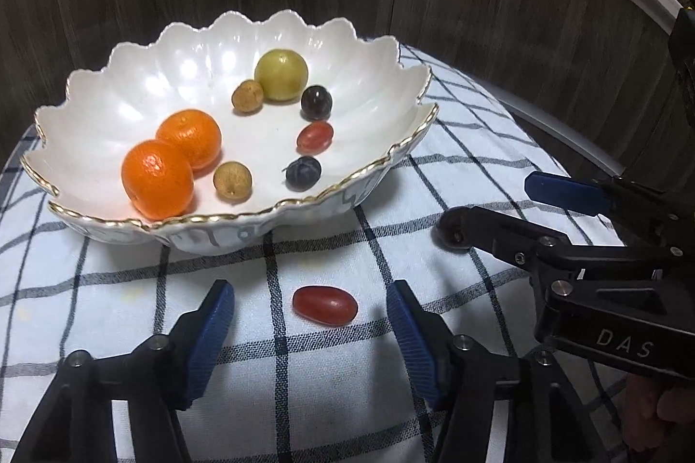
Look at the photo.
Suppose a robot drags the white scalloped bowl @ (113,108) a little to the left. Relative to the image, is that away from the centre or toward the centre?
[A] toward the centre [B] away from the centre
B
Turning the camera which way, right or left, would succeed in moving the white scalloped bowl @ (113,108) toward the centre of the frame?
[A] right [B] left
B
